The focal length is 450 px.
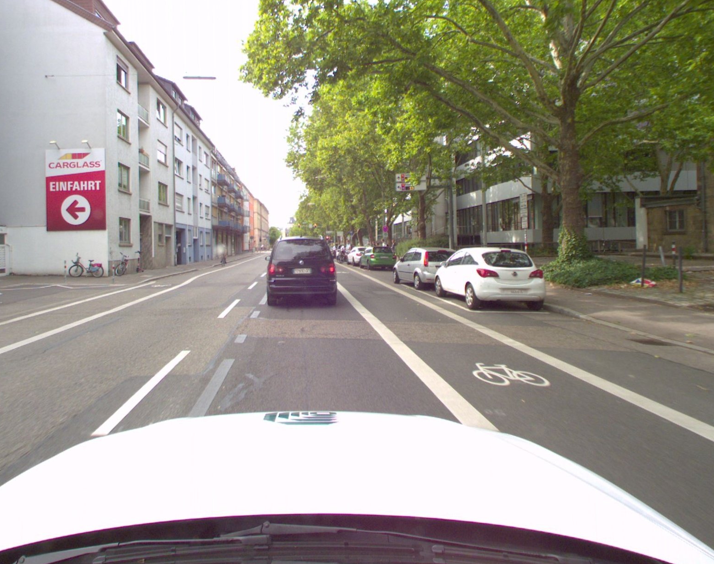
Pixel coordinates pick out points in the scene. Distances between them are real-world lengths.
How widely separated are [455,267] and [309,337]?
6142mm

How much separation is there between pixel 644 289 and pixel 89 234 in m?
22.1

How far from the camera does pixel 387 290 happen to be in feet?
50.1

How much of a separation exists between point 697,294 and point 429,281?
6550 mm

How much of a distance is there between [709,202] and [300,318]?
28793 mm

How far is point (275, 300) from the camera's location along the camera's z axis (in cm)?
1133

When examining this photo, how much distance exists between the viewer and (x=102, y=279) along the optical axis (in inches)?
781

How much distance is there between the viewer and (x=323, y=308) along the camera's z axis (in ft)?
35.1

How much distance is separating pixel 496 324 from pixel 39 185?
21872 millimetres

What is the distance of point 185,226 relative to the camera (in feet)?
117

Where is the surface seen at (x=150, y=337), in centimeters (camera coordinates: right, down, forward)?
(-344, 92, 708)

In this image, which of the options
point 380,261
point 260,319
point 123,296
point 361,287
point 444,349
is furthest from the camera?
point 380,261

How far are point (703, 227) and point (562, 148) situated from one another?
61.2 feet

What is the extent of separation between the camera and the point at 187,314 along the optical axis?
9.43m

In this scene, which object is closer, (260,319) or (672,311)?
(260,319)

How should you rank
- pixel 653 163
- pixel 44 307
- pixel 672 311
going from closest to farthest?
1. pixel 672 311
2. pixel 44 307
3. pixel 653 163

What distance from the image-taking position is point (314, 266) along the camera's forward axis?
405 inches

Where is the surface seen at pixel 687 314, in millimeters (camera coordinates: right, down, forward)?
(6422, 576, 10026)

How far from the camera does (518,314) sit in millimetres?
10474

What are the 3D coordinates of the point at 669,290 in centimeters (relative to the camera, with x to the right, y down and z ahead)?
(774, 13, 1269)

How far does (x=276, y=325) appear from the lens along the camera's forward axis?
27.4 ft

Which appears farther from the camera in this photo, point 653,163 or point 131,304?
point 653,163

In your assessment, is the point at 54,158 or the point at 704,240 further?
the point at 704,240
